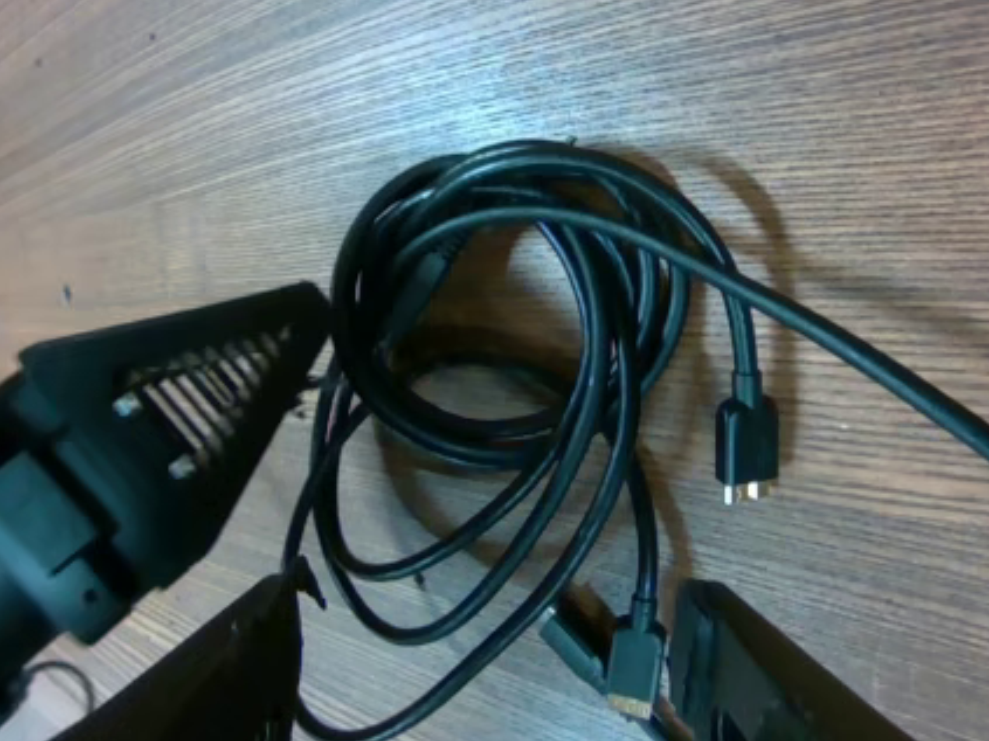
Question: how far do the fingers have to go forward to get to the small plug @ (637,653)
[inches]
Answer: 3.2

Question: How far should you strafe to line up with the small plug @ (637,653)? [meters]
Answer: right 0.038

